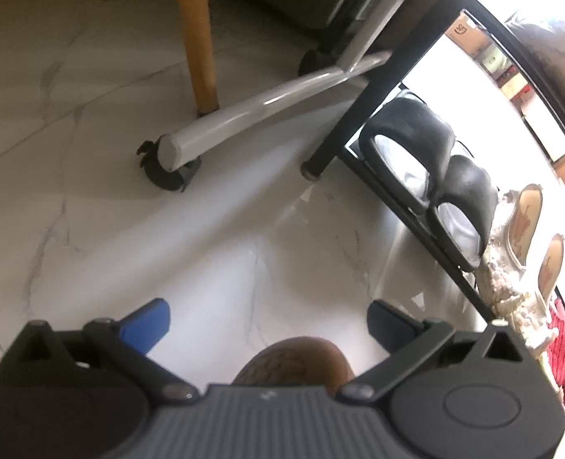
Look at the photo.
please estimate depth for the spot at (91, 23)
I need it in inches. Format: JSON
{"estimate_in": 14.7}

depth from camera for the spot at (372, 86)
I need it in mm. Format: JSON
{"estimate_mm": 280}

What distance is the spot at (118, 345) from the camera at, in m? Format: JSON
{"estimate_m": 0.074}

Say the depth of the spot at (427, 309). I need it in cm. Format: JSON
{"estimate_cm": 38.9}

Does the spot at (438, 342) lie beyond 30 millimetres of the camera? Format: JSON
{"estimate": true}

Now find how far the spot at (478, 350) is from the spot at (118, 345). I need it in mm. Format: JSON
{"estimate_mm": 104}

